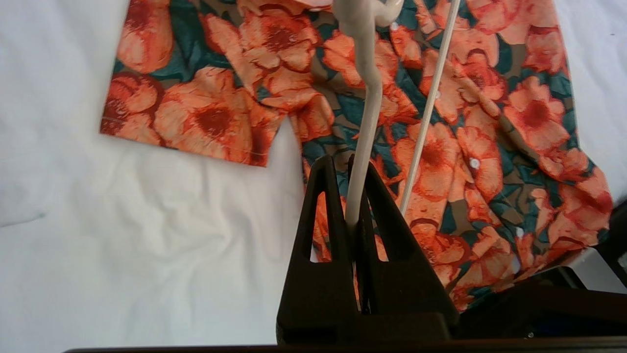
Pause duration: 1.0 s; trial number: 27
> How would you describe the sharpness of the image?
Somewhat soft and slightly blurry
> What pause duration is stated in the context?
1.0 s
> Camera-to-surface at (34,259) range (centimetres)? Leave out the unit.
29.6
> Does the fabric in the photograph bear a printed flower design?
Yes, it does.
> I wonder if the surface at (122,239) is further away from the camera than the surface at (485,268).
no
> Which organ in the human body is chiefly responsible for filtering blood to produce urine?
The kidney
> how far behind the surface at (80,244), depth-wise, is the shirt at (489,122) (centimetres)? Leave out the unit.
11.9
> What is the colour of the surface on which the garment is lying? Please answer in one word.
White
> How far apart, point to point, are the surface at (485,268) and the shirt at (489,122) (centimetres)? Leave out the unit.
19.3
